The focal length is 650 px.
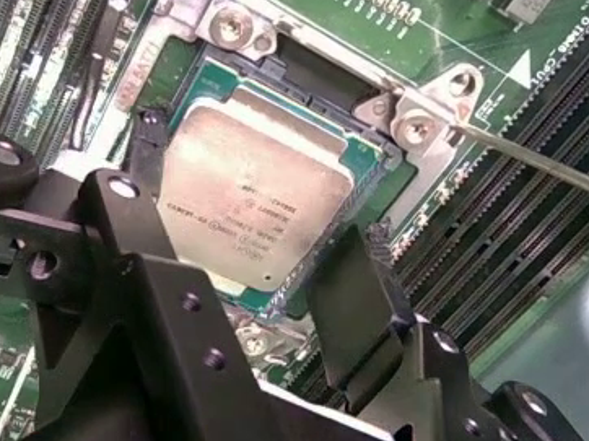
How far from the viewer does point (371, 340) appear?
13.1cm

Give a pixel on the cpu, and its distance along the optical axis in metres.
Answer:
(259,213), 0.150 metres

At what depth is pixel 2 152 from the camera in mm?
101

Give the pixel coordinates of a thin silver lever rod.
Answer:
(567, 171)

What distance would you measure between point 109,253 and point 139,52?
5.6 centimetres

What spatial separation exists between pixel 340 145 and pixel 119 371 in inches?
3.03

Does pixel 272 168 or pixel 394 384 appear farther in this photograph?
pixel 272 168

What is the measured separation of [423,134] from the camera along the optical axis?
0.479ft

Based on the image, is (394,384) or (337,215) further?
(337,215)

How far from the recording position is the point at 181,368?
0.244 ft

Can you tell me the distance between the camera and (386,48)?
0.141 metres

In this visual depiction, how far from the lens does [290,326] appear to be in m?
0.174

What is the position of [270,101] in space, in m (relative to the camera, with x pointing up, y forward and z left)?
(0.025, 0.140, 0.005)

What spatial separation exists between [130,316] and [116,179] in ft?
0.116

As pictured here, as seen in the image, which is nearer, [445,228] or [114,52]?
[114,52]

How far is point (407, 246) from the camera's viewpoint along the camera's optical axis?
16.7 cm

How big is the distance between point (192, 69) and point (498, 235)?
0.279 feet

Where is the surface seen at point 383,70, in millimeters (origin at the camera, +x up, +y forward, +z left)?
(32, 143, -19)

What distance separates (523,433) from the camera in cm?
11.5
